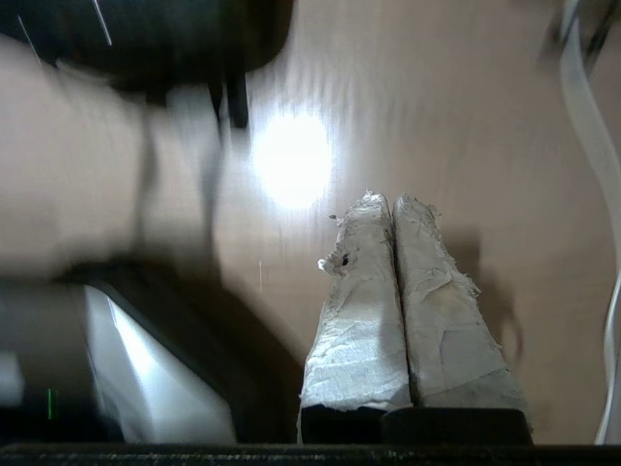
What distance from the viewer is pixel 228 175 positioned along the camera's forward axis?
0.611m

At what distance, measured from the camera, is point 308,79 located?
589mm

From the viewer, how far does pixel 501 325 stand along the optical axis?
58.3 centimetres

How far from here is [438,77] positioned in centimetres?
57.0

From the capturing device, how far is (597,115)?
1.789 feet

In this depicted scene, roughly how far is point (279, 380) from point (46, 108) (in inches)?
20.19

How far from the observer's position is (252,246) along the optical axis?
2.017 feet

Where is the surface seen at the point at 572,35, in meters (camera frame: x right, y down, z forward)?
(0.360, -0.273, 0.541)

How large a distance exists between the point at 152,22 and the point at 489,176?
45.5 cm

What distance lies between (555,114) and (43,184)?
2.413 feet

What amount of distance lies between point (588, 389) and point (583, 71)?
457 millimetres

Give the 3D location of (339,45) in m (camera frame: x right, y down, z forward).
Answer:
(0.041, -0.259, 0.581)

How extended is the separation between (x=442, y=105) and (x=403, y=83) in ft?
0.207

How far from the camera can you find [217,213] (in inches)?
24.28

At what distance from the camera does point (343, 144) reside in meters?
0.590

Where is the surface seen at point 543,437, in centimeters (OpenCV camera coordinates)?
(35.0, 30.8, 59.4)

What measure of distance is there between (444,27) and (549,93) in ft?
0.570

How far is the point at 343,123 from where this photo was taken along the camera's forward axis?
1.930 feet
